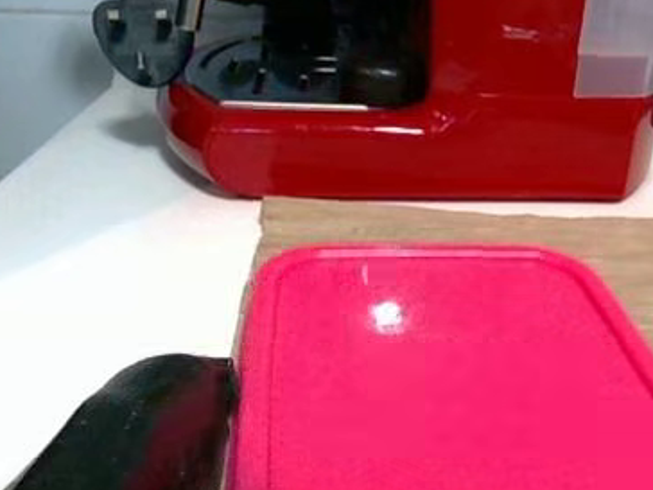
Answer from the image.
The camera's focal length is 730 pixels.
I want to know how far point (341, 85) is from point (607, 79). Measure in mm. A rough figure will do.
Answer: I get 122 mm.
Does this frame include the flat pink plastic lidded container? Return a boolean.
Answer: True
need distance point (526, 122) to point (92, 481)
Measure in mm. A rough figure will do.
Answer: My estimate is 294 mm.
